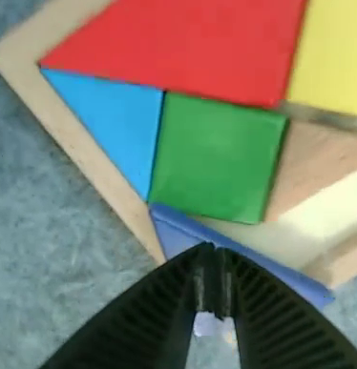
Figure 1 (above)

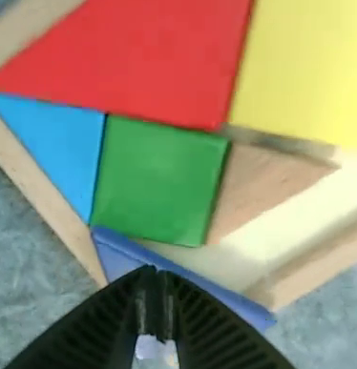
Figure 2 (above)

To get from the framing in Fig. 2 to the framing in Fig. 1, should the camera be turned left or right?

Left

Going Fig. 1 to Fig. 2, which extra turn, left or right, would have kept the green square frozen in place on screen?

Left

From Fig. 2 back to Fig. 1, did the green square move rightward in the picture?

Yes

